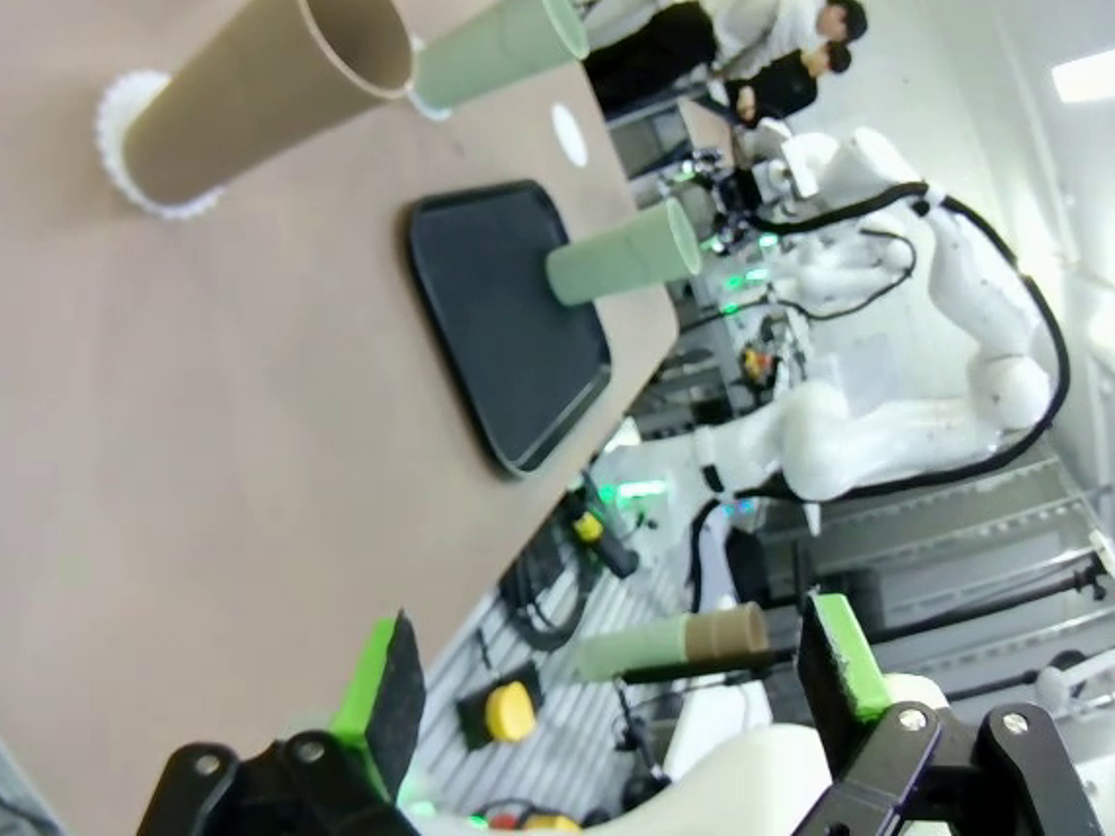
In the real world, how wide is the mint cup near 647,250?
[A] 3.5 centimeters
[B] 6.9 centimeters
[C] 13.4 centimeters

B

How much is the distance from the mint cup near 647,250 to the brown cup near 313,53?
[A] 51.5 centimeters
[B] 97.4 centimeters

A

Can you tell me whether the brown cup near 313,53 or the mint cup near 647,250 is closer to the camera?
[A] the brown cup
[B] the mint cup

A

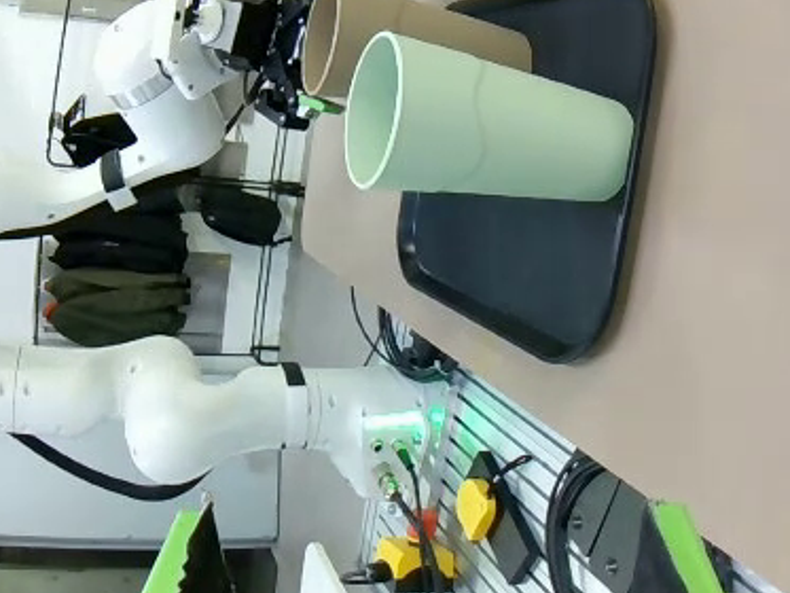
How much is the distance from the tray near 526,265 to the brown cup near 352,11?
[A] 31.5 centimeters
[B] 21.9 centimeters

B

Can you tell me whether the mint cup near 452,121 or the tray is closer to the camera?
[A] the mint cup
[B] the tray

A

